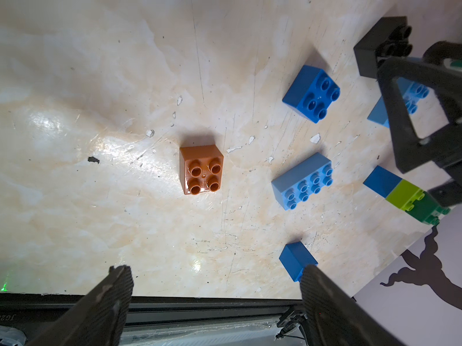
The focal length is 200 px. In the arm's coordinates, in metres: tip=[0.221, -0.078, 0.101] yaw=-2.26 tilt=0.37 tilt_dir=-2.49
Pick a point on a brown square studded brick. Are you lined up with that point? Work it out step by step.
Brown square studded brick: pixel (201, 167)
Where the gripper would land: (177, 178)
Gap right in the picture ~ 0.016 m
Gap up in the picture ~ 0.017 m
Picture right, in the arm's axes = (cos(yaw), sin(yaw)) = (cos(-2.26), sin(-2.26)) = (-0.636, -0.772)
Picture up, in the arm's axes = (-sin(yaw), cos(yaw)) = (0.772, -0.636)
Move = gap right * picture right + gap up * picture up = 0.016 * (-0.636, -0.772) + 0.017 * (0.772, -0.636) = (0.003, -0.023) m
Target = tip + move = (0.221, -0.078) + (0.003, -0.023) = (0.224, -0.101) m
Length of the move = sqrt(0.003**2 + (-0.023)**2) = 0.023 m
Lined up (within 0.02 m)? 0.023 >= 0.02, so no
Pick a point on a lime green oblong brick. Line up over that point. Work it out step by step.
Lime green oblong brick: pixel (406, 193)
Where the gripper would land: (177, 178)
Gap right in the picture ~ 0.267 m
Gap up in the picture ~ -0.058 m
Picture right, in the arm's axes = (cos(yaw), sin(yaw)) = (cos(-2.26), sin(-2.26)) = (-0.636, -0.772)
Picture up, in the arm's axes = (-sin(yaw), cos(yaw)) = (0.772, -0.636)
Move = gap right * picture right + gap up * picture up = 0.267 * (-0.636, -0.772) + (-0.058) * (0.772, -0.636) = (-0.215, -0.169) m
Target = tip + move = (0.221, -0.078) + (-0.215, -0.169) = (0.006, -0.247) m
Length of the move = sqrt((-0.215)**2 + (-0.169)**2) = 0.273 m
Lined up before the move (within 0.02 m)? 0.273 >= 0.02, so no
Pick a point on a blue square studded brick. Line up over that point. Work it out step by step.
Blue square studded brick: pixel (313, 91)
Where the gripper would land: (177, 178)
Gap right in the picture ~ 0.110 m
Gap up in the picture ~ 0.060 m
Picture right, in the arm's axes = (cos(yaw), sin(yaw)) = (cos(-2.26), sin(-2.26)) = (-0.636, -0.772)
Picture up, in the arm's axes = (-sin(yaw), cos(yaw)) = (0.772, -0.636)
Move = gap right * picture right + gap up * picture up = 0.110 * (-0.636, -0.772) + 0.060 * (0.772, -0.636) = (-0.024, -0.123) m
Target = tip + move = (0.221, -0.078) + (-0.024, -0.123) = (0.197, -0.201) m
Length of the move = sqrt((-0.024)**2 + (-0.123)**2) = 0.125 m
Lined up before the move (within 0.02 m)? 0.125 >= 0.02, so no
